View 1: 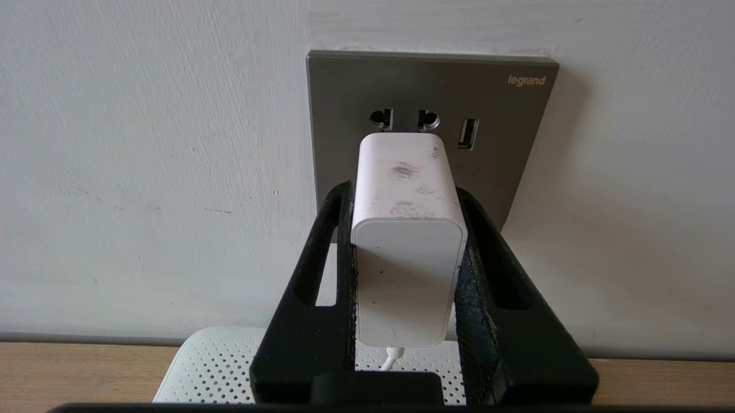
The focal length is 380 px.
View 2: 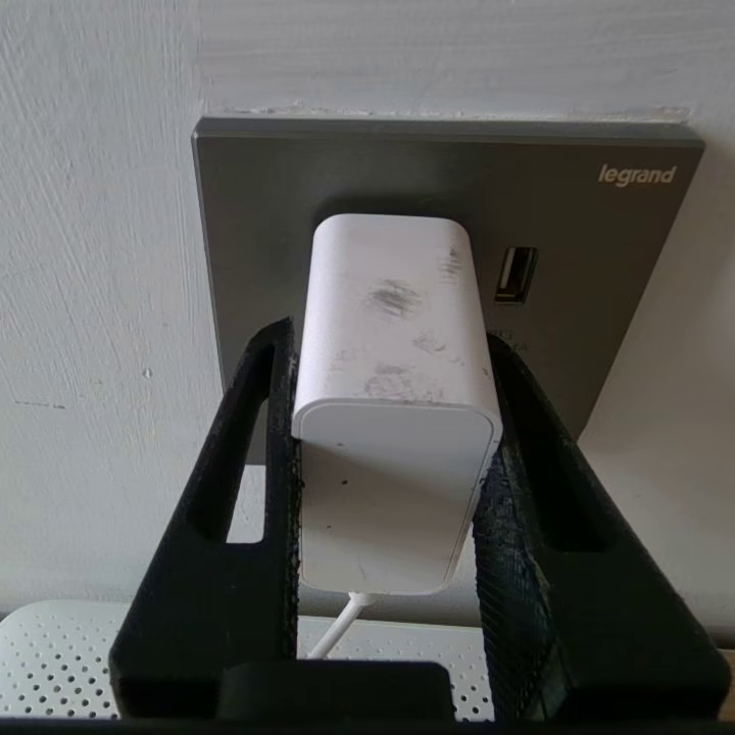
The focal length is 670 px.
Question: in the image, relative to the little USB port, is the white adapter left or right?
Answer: Left

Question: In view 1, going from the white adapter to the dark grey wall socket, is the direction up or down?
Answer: Up

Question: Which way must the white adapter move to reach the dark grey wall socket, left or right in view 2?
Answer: Right

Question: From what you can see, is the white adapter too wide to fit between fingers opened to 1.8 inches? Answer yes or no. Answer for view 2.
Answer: No

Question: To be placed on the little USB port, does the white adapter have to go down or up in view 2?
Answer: Up

